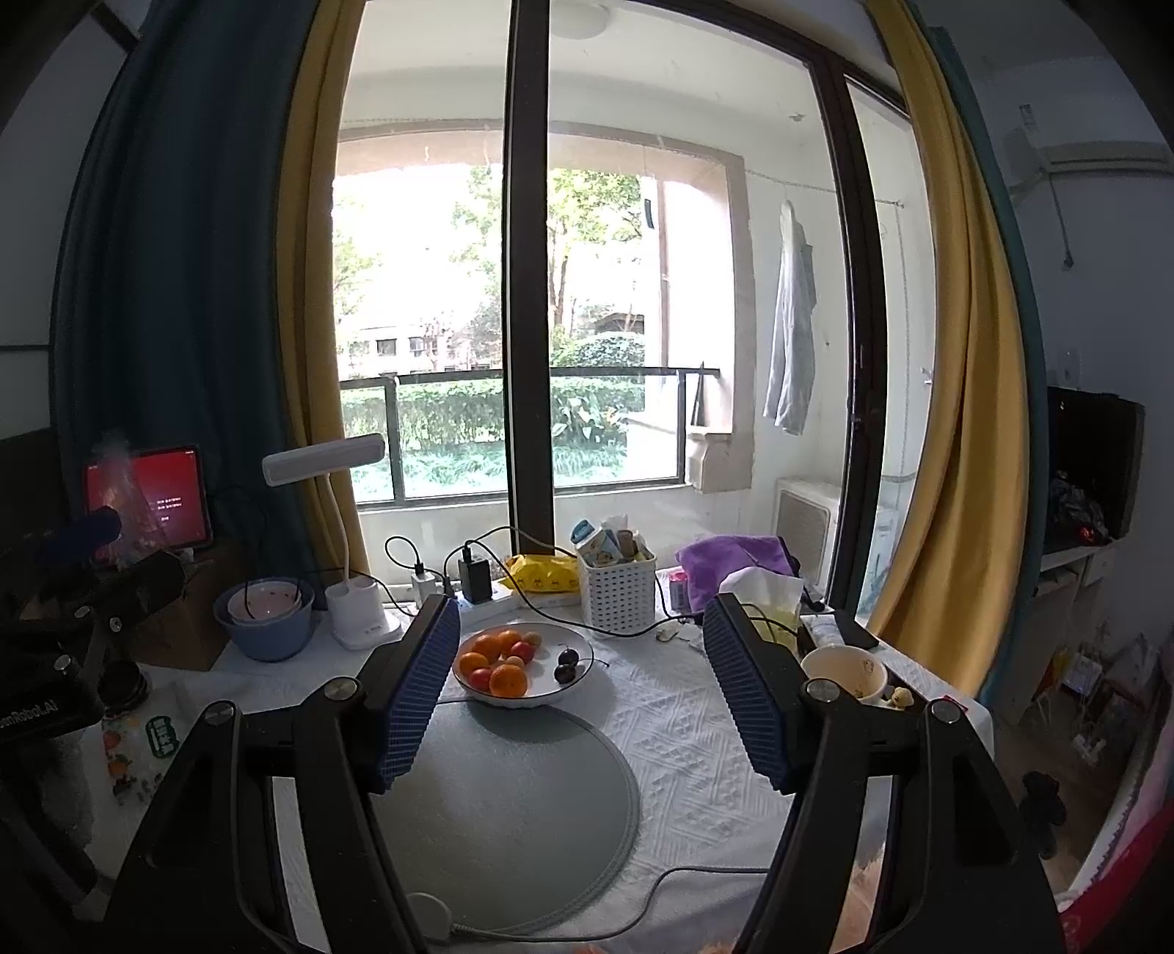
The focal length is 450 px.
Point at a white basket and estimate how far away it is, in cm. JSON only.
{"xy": [616, 583], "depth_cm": 60.2}
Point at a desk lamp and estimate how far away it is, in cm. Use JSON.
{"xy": [360, 609], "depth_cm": 60.8}
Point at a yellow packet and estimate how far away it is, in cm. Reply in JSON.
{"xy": [543, 573], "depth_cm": 71.1}
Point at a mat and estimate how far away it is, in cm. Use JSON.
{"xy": [507, 800], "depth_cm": 33.5}
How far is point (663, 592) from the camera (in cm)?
72.5
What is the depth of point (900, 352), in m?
1.648
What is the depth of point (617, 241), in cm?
175.3
